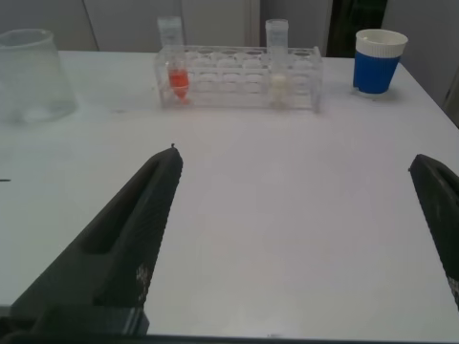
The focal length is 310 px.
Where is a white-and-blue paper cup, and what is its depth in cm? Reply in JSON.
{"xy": [380, 43], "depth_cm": 44.9}
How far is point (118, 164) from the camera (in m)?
0.36
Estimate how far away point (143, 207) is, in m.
0.09
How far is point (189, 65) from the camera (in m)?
0.46
